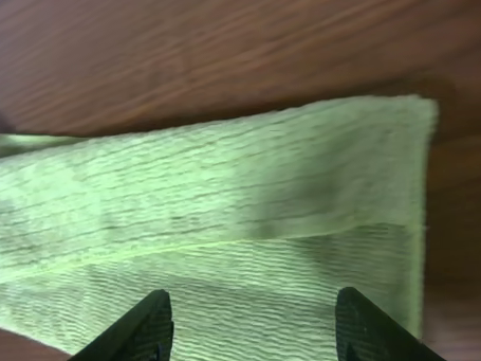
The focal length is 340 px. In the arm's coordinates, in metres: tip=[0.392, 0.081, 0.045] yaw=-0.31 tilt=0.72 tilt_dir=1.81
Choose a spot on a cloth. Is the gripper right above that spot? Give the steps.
Cloth: at (251, 212)
Going straight down, the gripper lands at: (301, 293)
Error right in the image ≈ -0.019 m
Error up in the image ≈ 0.034 m
Image right, in the arm's axes = (cos(yaw), sin(yaw)) = (cos(-0.31), sin(-0.31)) = (0.952, -0.305)
Image up, in the arm's axes = (-sin(yaw), cos(yaw)) = (0.305, 0.952)
Move = error right × image right + error up × image up = -0.019 × (0.952, -0.305) + 0.034 × (0.305, 0.952) = (-0.008, 0.038) m
Goal = tip + move = (0.392, 0.081) + (-0.008, 0.038) = (0.384, 0.119) m
Distance to move = √((-0.008)² + 0.038²) = 0.039 m
Lined up (within 0.02 m)? 0.039 ≥ 0.02, so no
